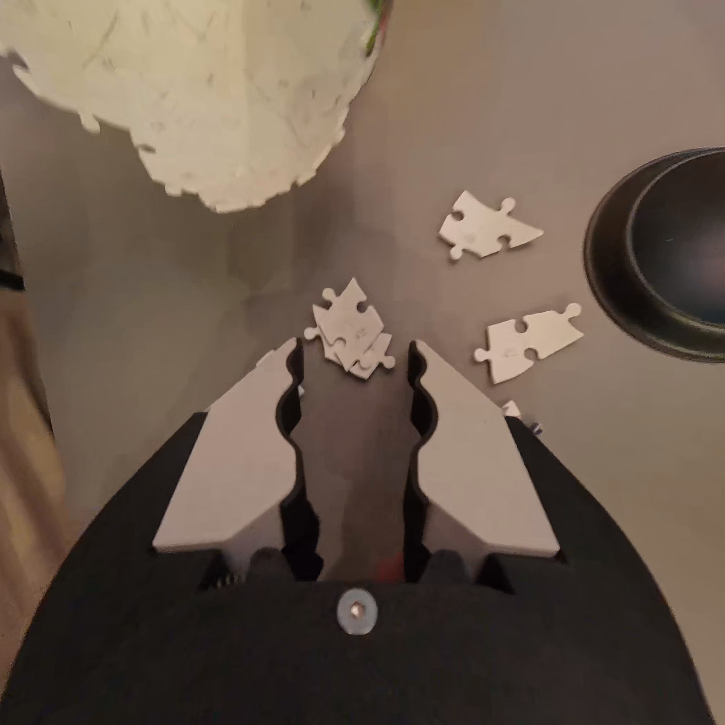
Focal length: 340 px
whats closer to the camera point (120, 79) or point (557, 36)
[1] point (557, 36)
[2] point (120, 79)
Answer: 2
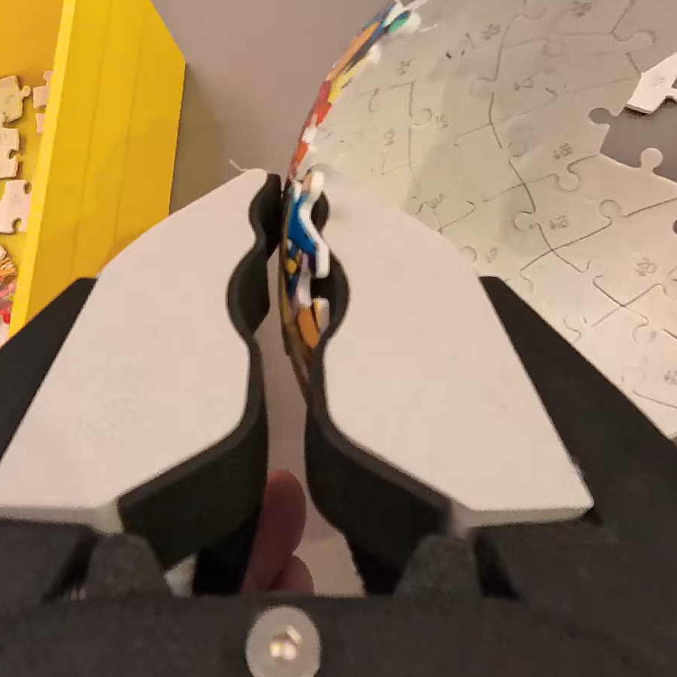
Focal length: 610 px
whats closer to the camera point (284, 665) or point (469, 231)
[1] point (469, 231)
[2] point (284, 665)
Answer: 2
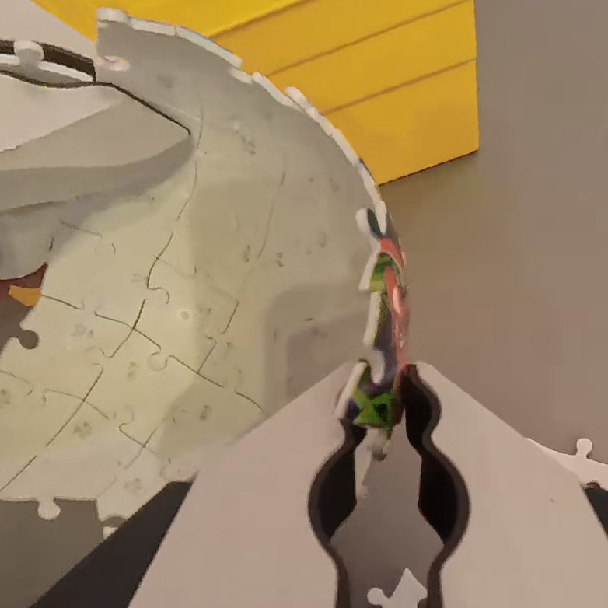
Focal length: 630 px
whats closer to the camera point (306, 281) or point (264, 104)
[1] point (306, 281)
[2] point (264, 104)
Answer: 2
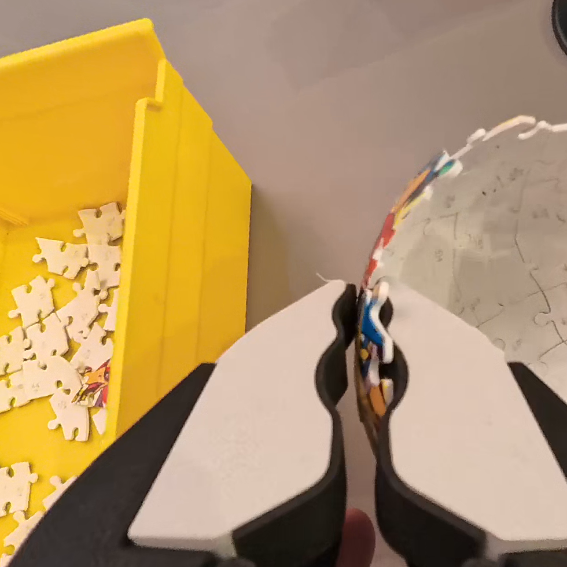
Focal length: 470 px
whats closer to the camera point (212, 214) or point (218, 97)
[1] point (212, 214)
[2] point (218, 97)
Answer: 1
